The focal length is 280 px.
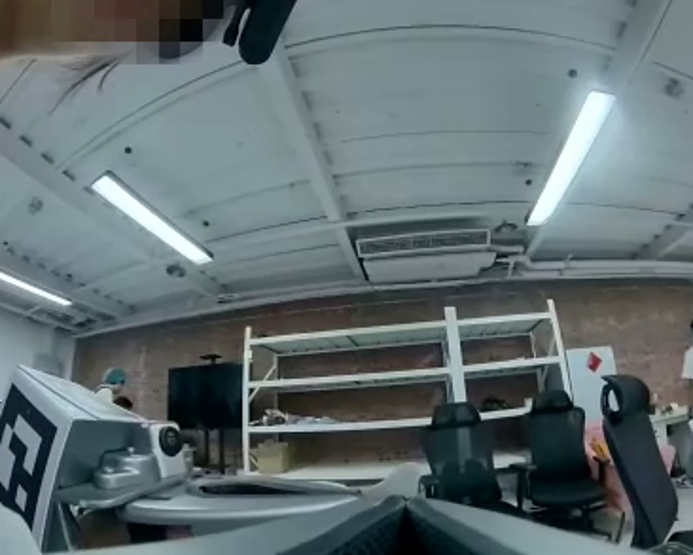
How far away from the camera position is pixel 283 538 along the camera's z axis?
5.7cm

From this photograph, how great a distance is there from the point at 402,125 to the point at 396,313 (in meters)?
1.754

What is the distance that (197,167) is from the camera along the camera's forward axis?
203.3 centimetres

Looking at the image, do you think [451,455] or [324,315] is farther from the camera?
[324,315]

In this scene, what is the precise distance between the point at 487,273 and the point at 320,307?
5.925ft

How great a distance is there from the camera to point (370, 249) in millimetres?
2511

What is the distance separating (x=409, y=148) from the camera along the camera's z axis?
189.7 cm

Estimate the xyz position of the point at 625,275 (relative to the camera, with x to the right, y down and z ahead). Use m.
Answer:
(3.053, -0.217, 2.296)

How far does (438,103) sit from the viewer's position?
158.4 centimetres

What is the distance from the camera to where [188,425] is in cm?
259.2

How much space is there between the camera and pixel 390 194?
7.542 ft

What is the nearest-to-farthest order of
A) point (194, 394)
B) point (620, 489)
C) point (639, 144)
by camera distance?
point (620, 489) → point (639, 144) → point (194, 394)

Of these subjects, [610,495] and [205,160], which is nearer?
[610,495]

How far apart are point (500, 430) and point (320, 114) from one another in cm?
272.5

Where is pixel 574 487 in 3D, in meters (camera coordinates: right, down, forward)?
(1.406, 1.271, 1.086)

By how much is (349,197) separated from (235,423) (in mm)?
2248

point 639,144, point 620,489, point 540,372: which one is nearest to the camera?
point 620,489

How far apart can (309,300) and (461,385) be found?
191.3 cm

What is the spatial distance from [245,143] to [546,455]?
2946 mm

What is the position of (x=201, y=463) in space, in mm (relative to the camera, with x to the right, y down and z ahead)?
(-1638, 1834, 2541)

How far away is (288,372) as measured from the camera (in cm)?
288.3

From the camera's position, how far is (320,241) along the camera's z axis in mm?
2818

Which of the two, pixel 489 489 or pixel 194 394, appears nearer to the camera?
pixel 489 489
